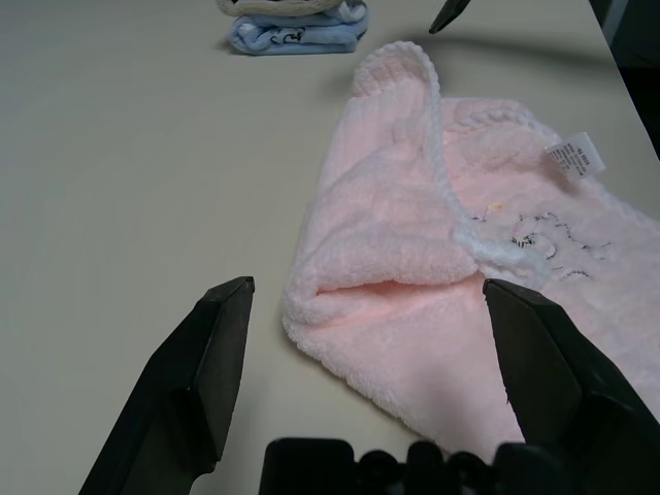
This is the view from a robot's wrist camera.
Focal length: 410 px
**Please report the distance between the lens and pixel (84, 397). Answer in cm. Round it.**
In camera coordinates, pixel (84, 397) has a depth of 18 centimetres.

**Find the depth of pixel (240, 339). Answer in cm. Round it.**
The z-distance from the camera to pixel (240, 339) is 11 centimetres.

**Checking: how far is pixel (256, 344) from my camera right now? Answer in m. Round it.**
The distance from the camera to pixel (256, 344) is 0.20 metres.

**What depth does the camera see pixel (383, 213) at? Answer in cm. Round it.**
Pixel (383, 213) has a depth from the camera of 22 centimetres.

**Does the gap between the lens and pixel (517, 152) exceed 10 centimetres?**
Yes.

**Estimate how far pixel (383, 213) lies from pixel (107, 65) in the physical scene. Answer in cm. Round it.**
The straight-line distance between pixel (107, 65) and pixel (383, 213) is 45 centimetres.

